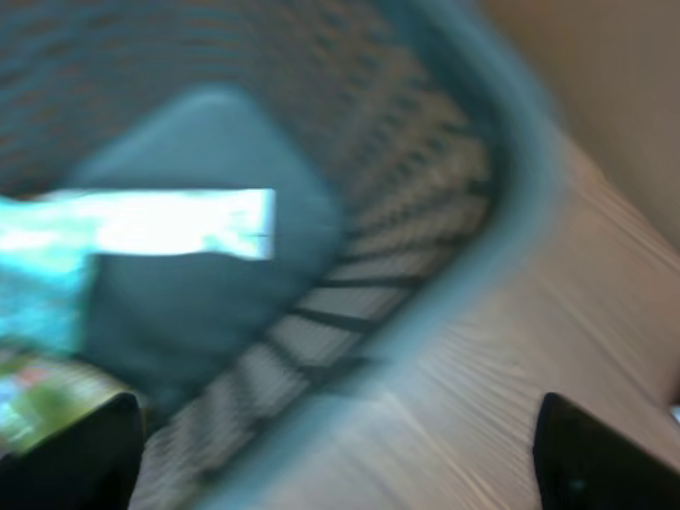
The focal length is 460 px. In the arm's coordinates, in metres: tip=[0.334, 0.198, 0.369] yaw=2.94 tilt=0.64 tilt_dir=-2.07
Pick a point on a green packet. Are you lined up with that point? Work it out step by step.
Green packet: at (27, 394)
Where the gripper would land if lowered vertically: (253, 350)
Offset right in the image ~ -0.170 m
Offset up in the image ~ -0.033 m
Image right, in the arm's axes = (cos(yaw), sin(yaw)) = (cos(2.94), sin(2.94)) = (-0.980, 0.200)
Image up, in the arm's axes = (-sin(yaw), cos(yaw)) = (-0.200, -0.980)
Move = offset right * image right + offset up * image up = -0.170 * (-0.980, 0.200) + (-0.033) * (-0.200, -0.980) = (0.173, -0.002) m
New position = tip + move = (0.334, 0.198) + (0.173, -0.002) = (0.507, 0.196) m
Length of the move = sqrt(0.173**2 + (-0.002)**2) = 0.173 m
Lined up (within 0.02 m)? 0.173 >= 0.02, so no
